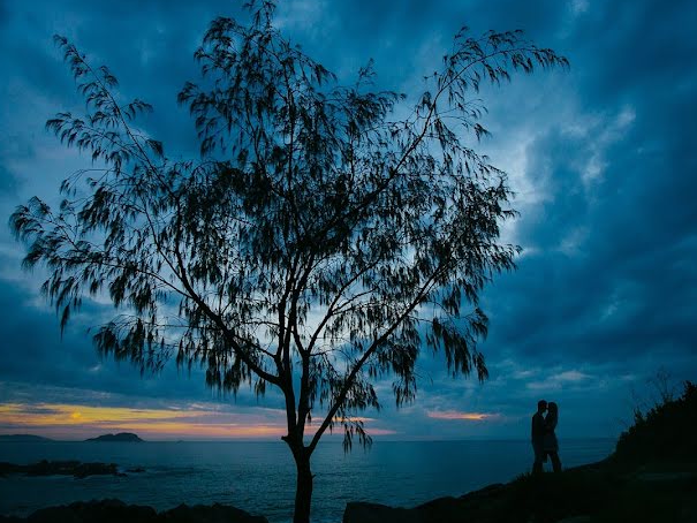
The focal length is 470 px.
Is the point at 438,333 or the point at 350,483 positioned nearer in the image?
the point at 438,333

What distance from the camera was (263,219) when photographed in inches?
468

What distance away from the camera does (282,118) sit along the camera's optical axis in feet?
38.6

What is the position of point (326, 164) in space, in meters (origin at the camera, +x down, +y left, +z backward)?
(-2.45, 0.55, -12.04)

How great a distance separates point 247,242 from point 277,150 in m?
2.39

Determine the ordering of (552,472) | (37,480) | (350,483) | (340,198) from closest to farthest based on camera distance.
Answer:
1. (552,472)
2. (340,198)
3. (350,483)
4. (37,480)

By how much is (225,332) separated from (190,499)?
38.9 meters

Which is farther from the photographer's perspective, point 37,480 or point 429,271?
point 37,480

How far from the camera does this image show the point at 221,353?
39.0 feet

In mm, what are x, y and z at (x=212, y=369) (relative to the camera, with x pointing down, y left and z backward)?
(2655, 3352, -11652)

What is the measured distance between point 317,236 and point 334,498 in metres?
36.4

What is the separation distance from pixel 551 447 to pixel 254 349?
941 centimetres

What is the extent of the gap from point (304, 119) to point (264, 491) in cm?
4788

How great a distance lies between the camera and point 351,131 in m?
12.0

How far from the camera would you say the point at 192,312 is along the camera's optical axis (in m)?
12.0

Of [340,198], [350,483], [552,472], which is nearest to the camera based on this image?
[552,472]

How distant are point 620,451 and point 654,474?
7.60m

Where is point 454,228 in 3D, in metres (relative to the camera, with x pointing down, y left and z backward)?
(-0.87, -2.81, -12.50)

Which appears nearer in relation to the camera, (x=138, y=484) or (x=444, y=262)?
(x=444, y=262)

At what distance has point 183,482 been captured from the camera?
203ft

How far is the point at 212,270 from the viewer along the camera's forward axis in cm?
1180

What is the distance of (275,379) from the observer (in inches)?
473

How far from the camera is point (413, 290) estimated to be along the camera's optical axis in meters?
12.4
